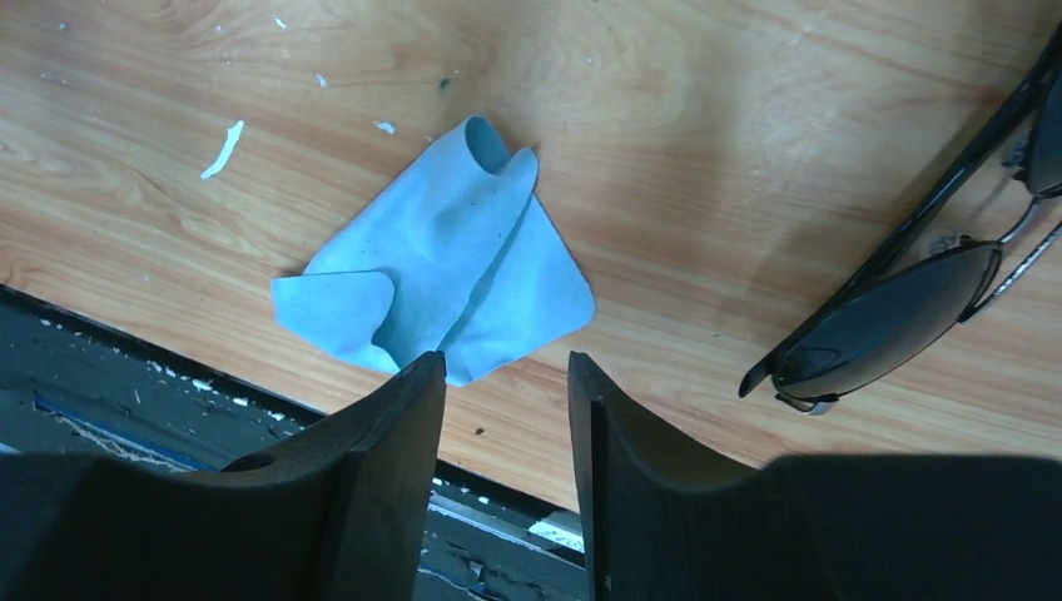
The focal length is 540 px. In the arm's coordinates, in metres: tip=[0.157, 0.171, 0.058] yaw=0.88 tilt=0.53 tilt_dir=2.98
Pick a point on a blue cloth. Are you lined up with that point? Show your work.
Blue cloth: at (437, 274)
Where the gripper would land: (545, 305)
Gap right in the image ≈ -0.039 m
Gap up in the image ≈ 0.008 m
Image right, in the arm's axes = (cos(yaw), sin(yaw)) = (cos(0.88), sin(0.88)) = (0.637, 0.771)
Image up, in the arm's axes = (-sin(yaw), cos(yaw)) = (-0.771, 0.637)
Move = gap right · image right + gap up · image up = -0.039 · (0.637, 0.771) + 0.008 · (-0.771, 0.637) = (-0.031, -0.025) m
Target = tip + move = (0.157, 0.171) + (-0.031, -0.025) = (0.126, 0.146) m
Distance to move = √((-0.031)² + (-0.025)²) = 0.040 m
Lined up (within 0.02 m)? 0.040 ≥ 0.02, so no
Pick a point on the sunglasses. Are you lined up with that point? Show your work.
Sunglasses: at (894, 312)
Where the gripper would land: (545, 305)
Gap right in the image ≈ 0.093 m
Gap up in the image ≈ 0.024 m
Image right, in the arm's axes = (cos(yaw), sin(yaw)) = (cos(0.88), sin(0.88)) = (0.637, 0.771)
Image up, in the arm's axes = (-sin(yaw), cos(yaw)) = (-0.771, 0.637)
Move = gap right · image right + gap up · image up = 0.093 · (0.637, 0.771) + 0.024 · (-0.771, 0.637) = (0.041, 0.087) m
Target = tip + move = (0.157, 0.171) + (0.041, 0.087) = (0.198, 0.258) m
Distance to move = √(0.041² + 0.087²) = 0.096 m
Lined up (within 0.02 m)? 0.096 ≥ 0.02, so no
